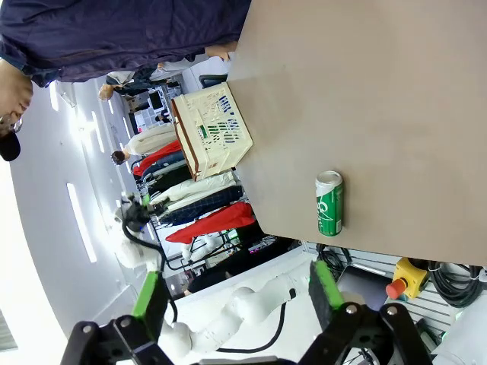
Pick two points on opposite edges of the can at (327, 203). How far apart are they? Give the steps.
Actual span: about 5.1 cm
Edge pixels: (316, 203), (342, 203)
Span in the image = 342 - 316 = 26 px
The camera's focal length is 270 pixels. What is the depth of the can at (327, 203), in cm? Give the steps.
Depth = focal length * actual span / span in the image = 270 * 5.1 / 26 = 53.0 cm
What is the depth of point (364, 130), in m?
0.388
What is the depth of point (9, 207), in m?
1.753
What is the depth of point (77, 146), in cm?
410.1
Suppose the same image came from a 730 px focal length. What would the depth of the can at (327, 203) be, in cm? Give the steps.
Depth = focal length * actual span / span in the image = 730 * 5.1 / 26 = 143.2 cm
